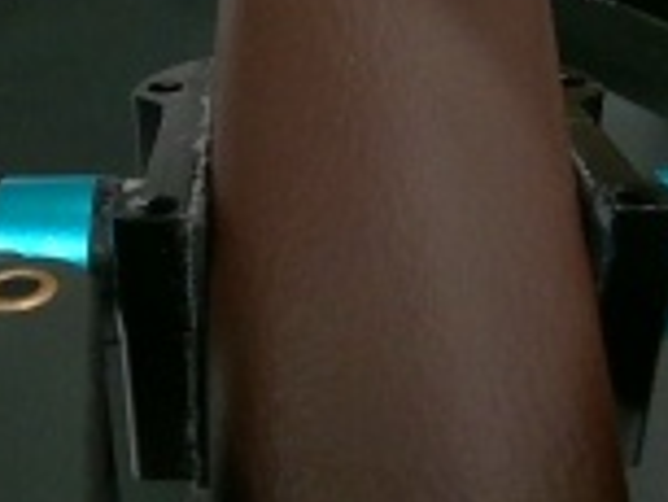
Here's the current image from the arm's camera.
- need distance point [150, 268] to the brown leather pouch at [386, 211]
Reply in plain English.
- Point [150, 268] and the brown leather pouch at [386, 211] sit about 0.02 m from each other.
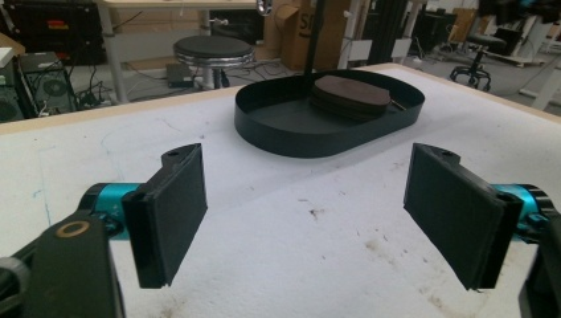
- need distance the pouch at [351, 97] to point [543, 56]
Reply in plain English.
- The pouch at [351, 97] and point [543, 56] sit about 5.53 m from each other.
